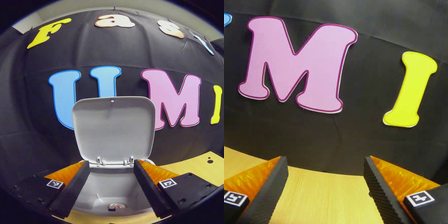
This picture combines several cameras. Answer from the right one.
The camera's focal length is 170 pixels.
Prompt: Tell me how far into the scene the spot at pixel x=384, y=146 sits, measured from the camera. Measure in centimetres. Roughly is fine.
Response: Maybe 63 cm.

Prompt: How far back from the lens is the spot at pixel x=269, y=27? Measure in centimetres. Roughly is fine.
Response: 42 cm from the camera.

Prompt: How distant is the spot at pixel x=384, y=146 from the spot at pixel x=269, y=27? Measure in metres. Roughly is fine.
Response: It comes to 0.65 m.

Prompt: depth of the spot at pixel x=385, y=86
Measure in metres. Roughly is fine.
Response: I'd say 0.53 m.

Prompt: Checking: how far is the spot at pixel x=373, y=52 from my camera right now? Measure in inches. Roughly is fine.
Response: The camera is 19 in from the spot at pixel x=373, y=52.

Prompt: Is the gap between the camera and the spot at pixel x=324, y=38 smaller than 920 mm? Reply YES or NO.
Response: YES

